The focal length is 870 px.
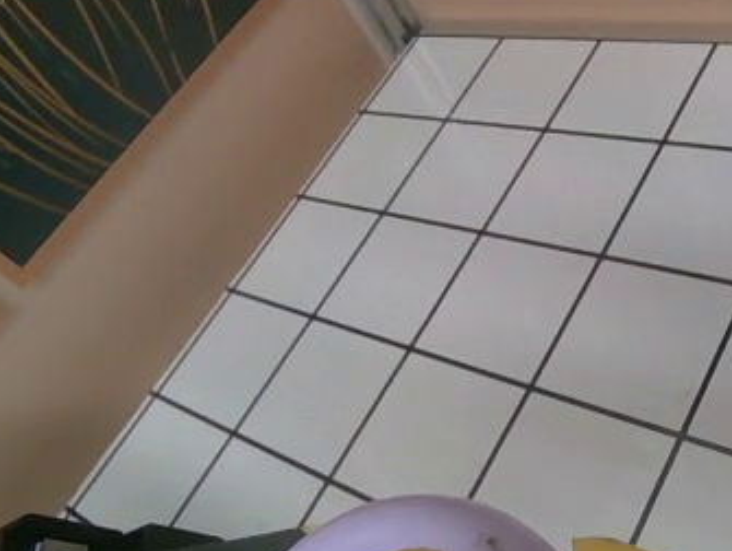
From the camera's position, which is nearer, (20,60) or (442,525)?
(442,525)

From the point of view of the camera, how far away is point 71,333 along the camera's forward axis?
0.716 meters

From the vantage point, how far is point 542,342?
1.725 ft

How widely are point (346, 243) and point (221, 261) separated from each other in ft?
0.448

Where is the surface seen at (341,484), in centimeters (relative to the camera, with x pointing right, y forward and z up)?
(-1.4, 54.4, -13.0)

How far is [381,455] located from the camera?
21.26 inches

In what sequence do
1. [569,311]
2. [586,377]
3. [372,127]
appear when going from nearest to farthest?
[586,377], [569,311], [372,127]

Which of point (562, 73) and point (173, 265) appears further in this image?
point (173, 265)

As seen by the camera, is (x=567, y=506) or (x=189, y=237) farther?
(x=189, y=237)

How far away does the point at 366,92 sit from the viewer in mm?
806

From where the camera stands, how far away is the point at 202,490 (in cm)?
60.4

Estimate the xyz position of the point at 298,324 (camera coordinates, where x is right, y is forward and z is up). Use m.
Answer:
(-0.048, 0.655, -0.037)

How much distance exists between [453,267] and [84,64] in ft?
1.060

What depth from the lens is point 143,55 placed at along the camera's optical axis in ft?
2.348

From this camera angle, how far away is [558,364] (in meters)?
0.511

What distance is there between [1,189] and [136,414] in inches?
7.57

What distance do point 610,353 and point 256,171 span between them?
0.415 m

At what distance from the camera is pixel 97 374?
73.7cm

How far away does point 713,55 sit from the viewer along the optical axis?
1.959 ft

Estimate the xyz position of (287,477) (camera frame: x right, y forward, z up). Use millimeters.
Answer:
(-49, 571, -131)

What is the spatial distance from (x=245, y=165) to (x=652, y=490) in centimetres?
49.0

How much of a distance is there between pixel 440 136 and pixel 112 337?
31.4 centimetres

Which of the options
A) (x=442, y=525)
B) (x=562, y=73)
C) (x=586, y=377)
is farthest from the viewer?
(x=562, y=73)
